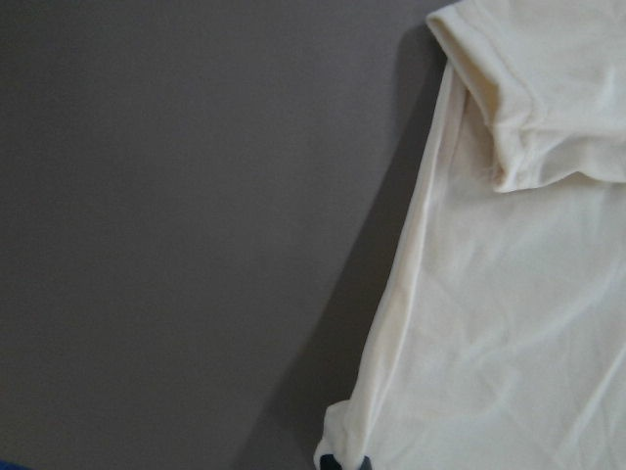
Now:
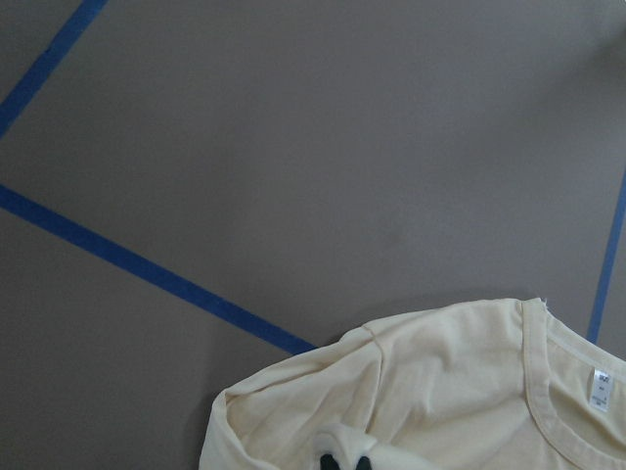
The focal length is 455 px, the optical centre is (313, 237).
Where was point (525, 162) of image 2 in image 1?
out of view
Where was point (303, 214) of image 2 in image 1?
out of view
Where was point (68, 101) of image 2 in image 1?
out of view
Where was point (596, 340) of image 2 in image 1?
out of view
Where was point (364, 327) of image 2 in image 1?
out of view
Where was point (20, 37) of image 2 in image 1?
out of view
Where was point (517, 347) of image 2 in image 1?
out of view
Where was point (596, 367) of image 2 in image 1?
out of view
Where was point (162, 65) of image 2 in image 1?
out of view
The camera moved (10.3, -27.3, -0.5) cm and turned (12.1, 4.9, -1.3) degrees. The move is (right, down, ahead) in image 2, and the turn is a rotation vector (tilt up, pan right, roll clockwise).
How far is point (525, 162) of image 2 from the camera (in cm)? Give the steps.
Same point in image 1: out of view, so can't triangulate
Depth by eye ≈ 34.2 cm
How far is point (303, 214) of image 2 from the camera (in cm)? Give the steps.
Same point in image 1: out of view, so can't triangulate
Depth by eye ≈ 27.7 cm
